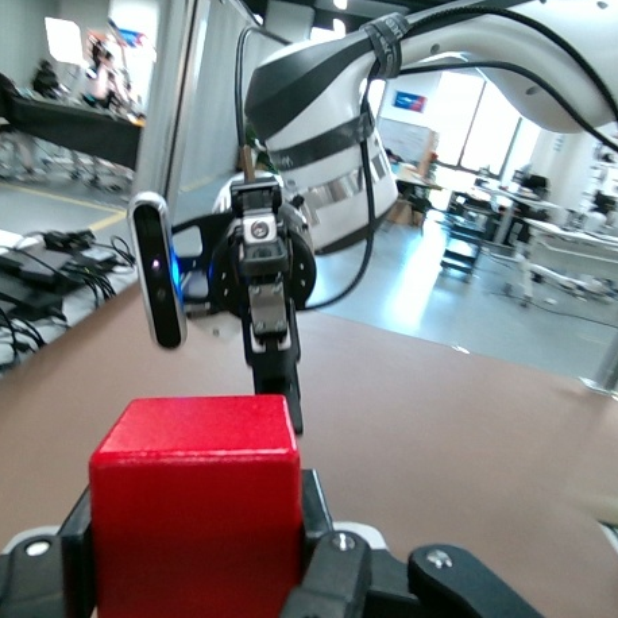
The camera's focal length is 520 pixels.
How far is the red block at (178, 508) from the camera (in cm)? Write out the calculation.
True span ~ 5.0 cm
Endpoints: (92, 511), (299, 505)
Span in the image = sqrt((299 - 92)**2 + (511 - 505)**2) = 207 px
Distance from the camera = focal length * true span / span in the image = 520 * 5.0 / 207 = 12.6 cm
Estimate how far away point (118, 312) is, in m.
1.153
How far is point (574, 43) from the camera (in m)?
0.455
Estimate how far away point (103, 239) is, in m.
1.429
